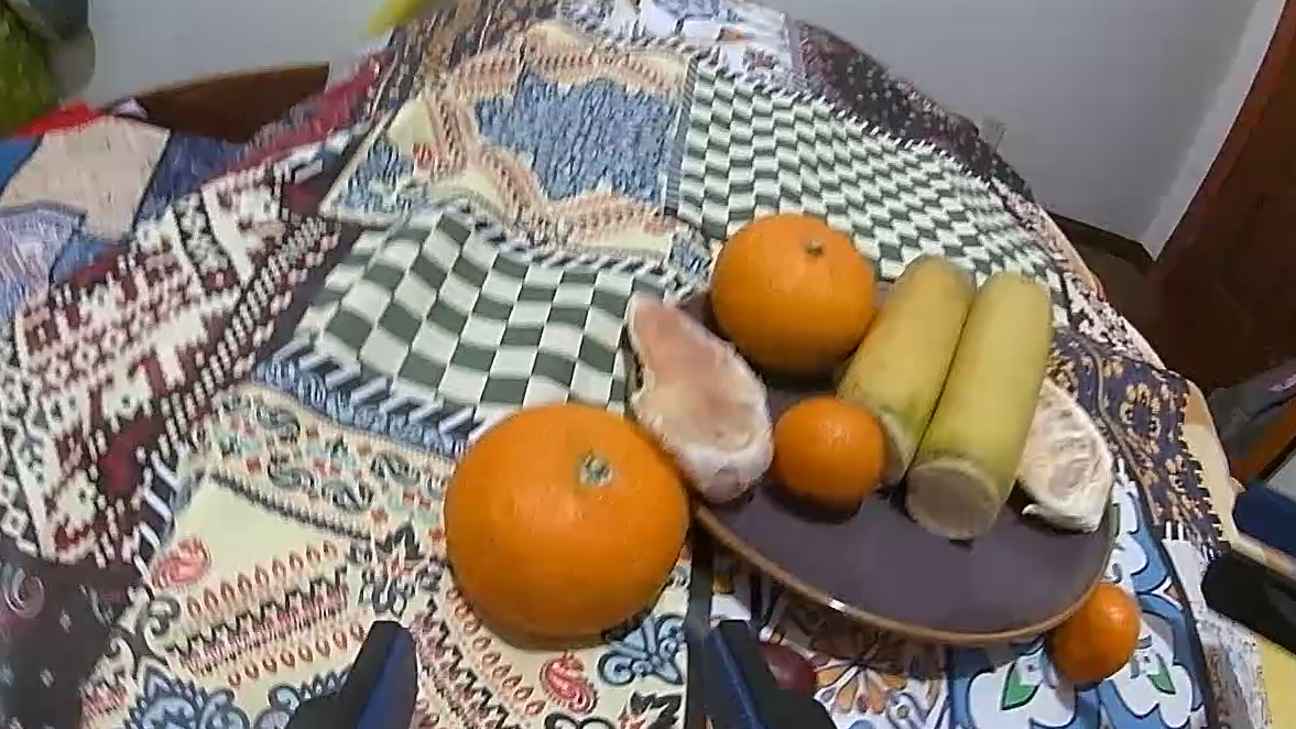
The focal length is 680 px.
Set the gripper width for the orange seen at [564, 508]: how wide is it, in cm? 6.2 cm
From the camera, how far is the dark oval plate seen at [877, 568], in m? 0.192 m
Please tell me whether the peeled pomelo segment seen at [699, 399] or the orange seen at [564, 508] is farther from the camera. the peeled pomelo segment
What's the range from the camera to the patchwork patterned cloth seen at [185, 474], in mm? 177 mm
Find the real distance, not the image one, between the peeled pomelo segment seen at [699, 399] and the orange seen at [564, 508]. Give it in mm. 63 mm
